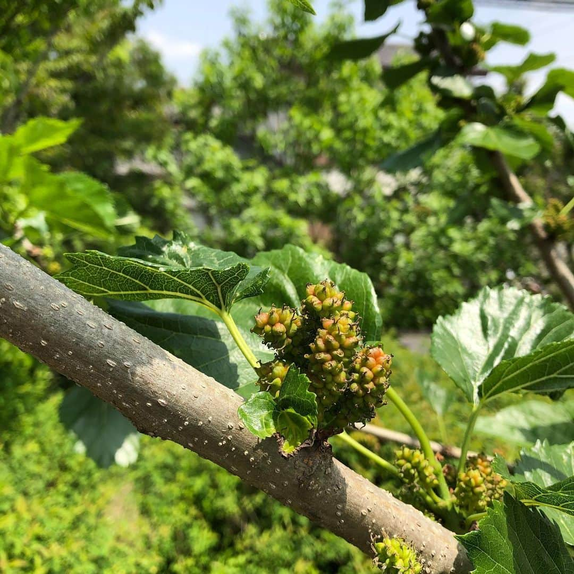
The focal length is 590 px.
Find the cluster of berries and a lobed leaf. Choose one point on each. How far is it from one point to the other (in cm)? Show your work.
Cluster of berries: at (325, 354), depth: about 13.3 cm
Lobed leaf: at (166, 273), depth: about 13.6 cm
Offset across the image: about 4.1 cm
Depth offset = 13.6 - 13.3 = 0.3 cm
Total distance = sqrt(offset across the image^2 + depth offset^2) = sqrt(4.1^2 + 0.3^2) = 4.1 cm
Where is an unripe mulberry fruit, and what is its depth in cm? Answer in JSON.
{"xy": [332, 353], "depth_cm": 13.3}
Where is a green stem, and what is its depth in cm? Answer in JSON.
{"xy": [421, 439], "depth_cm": 16.7}
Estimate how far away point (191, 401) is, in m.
0.127
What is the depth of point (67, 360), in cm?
12.3
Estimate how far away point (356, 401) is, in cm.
13.7
